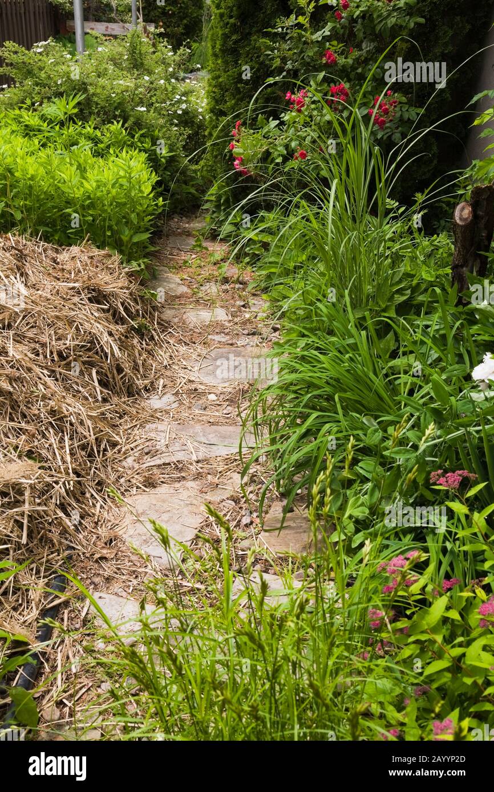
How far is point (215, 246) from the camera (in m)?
5.637
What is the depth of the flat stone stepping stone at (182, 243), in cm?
559.8
